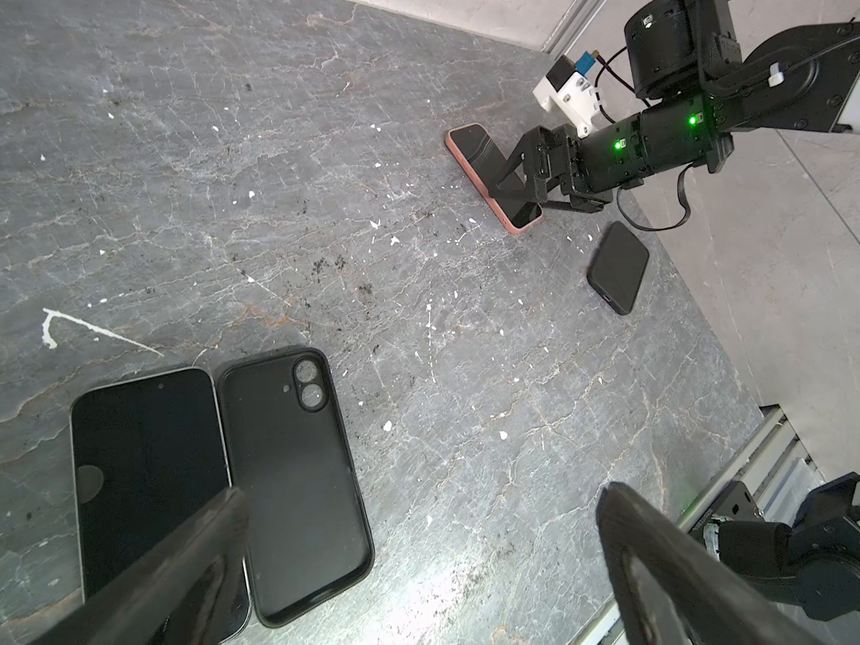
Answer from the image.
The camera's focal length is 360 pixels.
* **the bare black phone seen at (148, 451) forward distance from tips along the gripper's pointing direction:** 9.5 cm
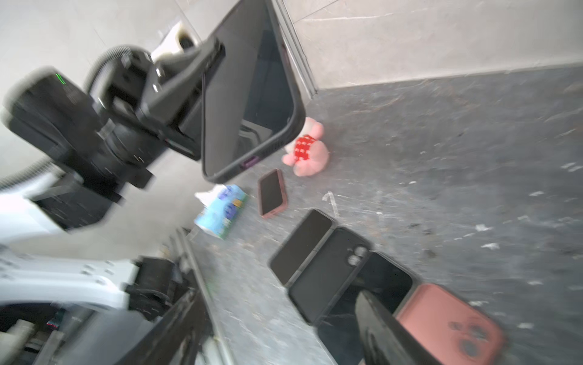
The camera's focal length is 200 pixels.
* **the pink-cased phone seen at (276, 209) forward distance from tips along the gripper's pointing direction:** 35.9 cm
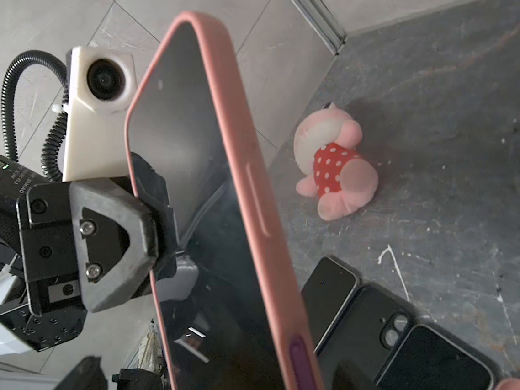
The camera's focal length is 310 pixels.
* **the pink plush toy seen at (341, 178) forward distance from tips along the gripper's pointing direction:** 30.8 cm
